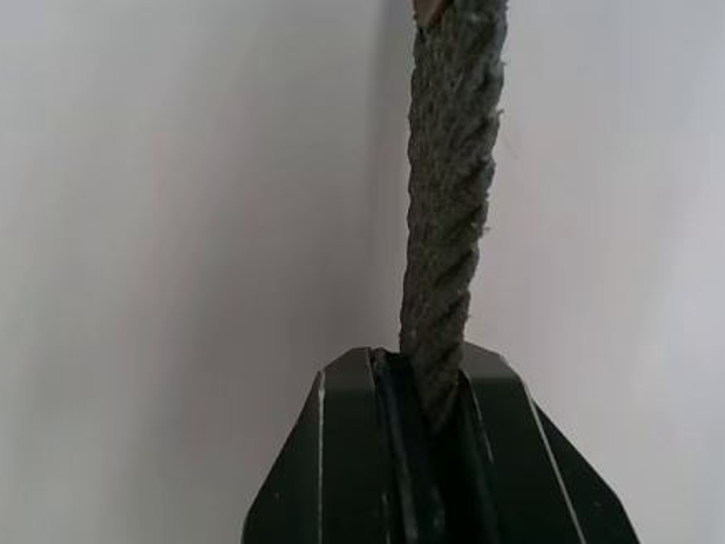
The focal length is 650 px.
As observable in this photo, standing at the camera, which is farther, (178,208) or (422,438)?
(178,208)

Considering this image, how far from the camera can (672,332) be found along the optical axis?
0.12 meters

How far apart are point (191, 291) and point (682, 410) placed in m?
0.09

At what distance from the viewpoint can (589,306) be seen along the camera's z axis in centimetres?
11.7

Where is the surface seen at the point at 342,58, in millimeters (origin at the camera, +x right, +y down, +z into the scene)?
(-4, -39, 122)

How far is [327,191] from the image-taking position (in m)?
0.12

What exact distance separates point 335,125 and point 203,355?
48mm

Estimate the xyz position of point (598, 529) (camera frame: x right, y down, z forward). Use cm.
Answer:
(2.2, 2.4, 5.9)

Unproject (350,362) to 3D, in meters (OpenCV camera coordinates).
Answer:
(-0.001, 0.010, 0.075)

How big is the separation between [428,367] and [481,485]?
15 millimetres

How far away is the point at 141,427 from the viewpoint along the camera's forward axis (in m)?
0.11

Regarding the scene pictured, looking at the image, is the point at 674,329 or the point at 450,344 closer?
the point at 450,344

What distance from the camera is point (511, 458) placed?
6.2cm

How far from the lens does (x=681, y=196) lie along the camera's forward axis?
12.0 cm

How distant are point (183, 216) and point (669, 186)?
90mm

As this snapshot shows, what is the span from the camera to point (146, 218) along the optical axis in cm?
12.3

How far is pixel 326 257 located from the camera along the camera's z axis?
116 mm

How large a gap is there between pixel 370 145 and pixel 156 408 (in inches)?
2.40

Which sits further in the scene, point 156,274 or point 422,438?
point 156,274

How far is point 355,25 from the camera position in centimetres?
12.2
